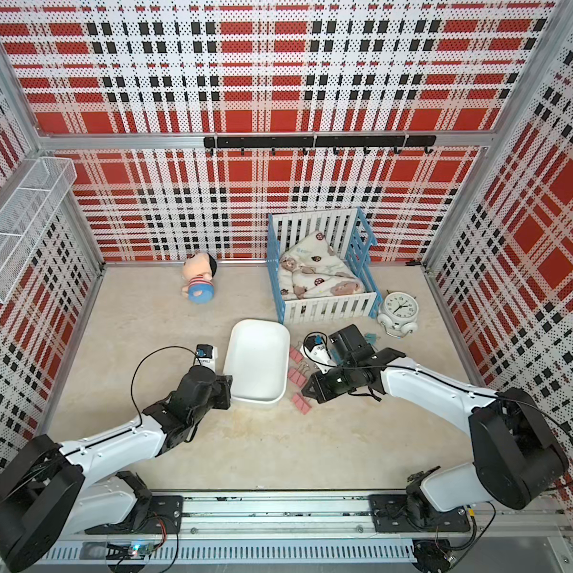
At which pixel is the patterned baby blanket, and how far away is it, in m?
(310, 269), 1.192 m
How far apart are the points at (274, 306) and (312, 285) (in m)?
0.138
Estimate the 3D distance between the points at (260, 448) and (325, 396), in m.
0.222
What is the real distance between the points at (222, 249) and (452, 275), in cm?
78.4
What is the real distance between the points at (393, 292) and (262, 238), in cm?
47.1
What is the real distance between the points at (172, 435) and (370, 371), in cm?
37.8
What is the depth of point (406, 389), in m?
0.586
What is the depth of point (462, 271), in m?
1.099
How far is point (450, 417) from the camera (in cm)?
51.3
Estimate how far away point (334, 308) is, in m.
1.045
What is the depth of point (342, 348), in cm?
73.4
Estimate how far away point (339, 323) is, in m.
1.076
